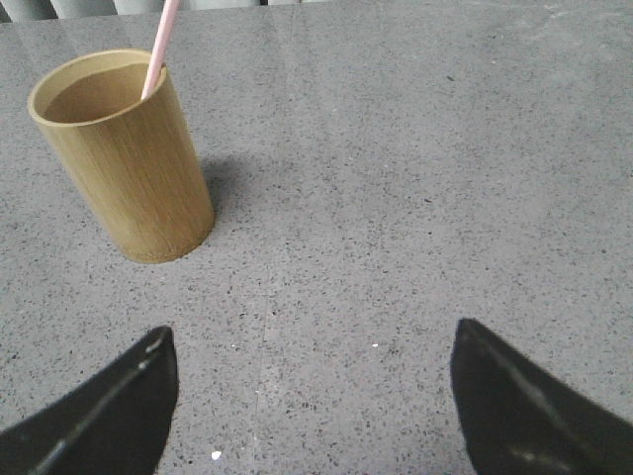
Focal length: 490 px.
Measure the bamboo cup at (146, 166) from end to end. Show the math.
Real size ~ 14.5 cm
Endpoints: (77, 58), (196, 245)
Size in pixels = sqrt((196 - 77)**2 + (245 - 58)**2) = 222 px
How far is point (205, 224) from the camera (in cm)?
36.4
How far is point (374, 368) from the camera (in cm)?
29.5
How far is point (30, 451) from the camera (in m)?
0.066
